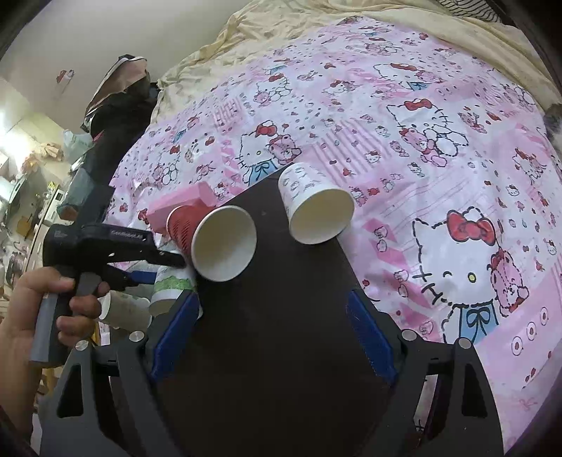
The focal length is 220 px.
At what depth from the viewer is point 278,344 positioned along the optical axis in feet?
0.678

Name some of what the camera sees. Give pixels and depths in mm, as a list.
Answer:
- pink bedspread (404, 115): 235 mm
- small cup (315, 207): 197 mm

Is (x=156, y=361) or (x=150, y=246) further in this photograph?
(x=150, y=246)

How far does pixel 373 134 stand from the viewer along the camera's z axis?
0.245 metres

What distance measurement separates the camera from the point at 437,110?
0.684ft

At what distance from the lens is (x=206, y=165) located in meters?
0.416

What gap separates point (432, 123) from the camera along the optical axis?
206 millimetres

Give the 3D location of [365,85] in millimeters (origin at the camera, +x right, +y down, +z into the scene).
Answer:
(169, -268, 296)

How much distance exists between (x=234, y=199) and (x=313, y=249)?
161mm

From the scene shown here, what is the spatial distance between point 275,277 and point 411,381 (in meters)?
0.202

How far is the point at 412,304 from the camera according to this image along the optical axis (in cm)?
15.5

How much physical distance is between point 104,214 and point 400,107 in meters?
0.419

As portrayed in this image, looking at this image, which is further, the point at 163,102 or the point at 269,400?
the point at 163,102

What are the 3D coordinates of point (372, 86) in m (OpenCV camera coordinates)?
(0.178, -0.262, 0.288)

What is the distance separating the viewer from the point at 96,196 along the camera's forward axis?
18.5 cm

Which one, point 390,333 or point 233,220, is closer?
point 390,333

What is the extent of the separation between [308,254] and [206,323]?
157 mm

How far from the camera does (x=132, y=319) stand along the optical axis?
272 millimetres
